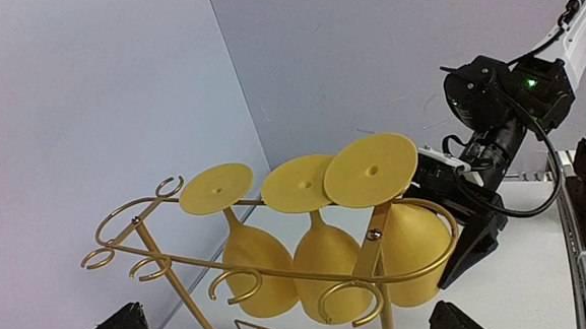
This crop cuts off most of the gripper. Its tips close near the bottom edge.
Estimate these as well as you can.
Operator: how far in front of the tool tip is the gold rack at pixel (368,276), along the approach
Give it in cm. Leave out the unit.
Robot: 7.2
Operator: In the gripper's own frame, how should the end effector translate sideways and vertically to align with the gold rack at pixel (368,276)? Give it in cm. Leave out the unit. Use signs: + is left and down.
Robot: [-4.2, 5.4]
